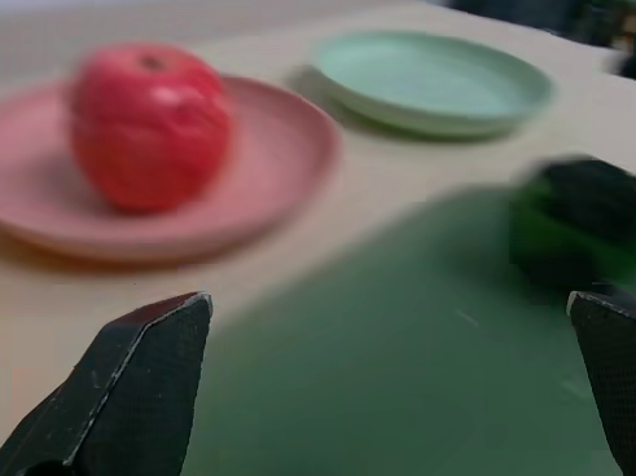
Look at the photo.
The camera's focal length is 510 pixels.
**Question:** Using depth, how far is the spot at pixel x=80, y=151 from the spot at pixel x=263, y=179? Reply in plain English.
**Answer:** Somewhere around 9.3 centimetres.

**Question:** Can you tell me which is farther away, the spot at pixel x=80, y=151 or the spot at pixel x=395, y=205? Reply in plain English.
**Answer:** That would be the spot at pixel x=395, y=205.

**Question:** Give me the range from the camera to the spot at pixel x=21, y=268. Reply in plain English.
**Answer:** 22.1 centimetres.

**Question:** Please report the distance between the lens and the spot at pixel x=104, y=93. Reply in plain English.
**Answer:** Estimated at 21.8 centimetres.

